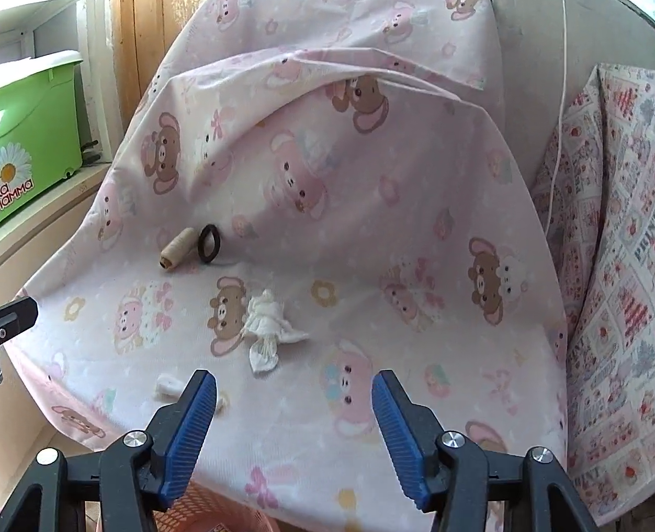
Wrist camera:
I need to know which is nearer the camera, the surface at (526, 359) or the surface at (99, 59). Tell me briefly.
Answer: I'd say the surface at (526, 359).
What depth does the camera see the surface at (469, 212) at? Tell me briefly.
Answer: 28.8 cm or so.
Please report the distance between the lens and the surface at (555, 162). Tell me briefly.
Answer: The surface at (555, 162) sits about 35.5 cm away.
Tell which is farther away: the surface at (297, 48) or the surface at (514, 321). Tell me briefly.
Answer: The more distant is the surface at (297, 48).
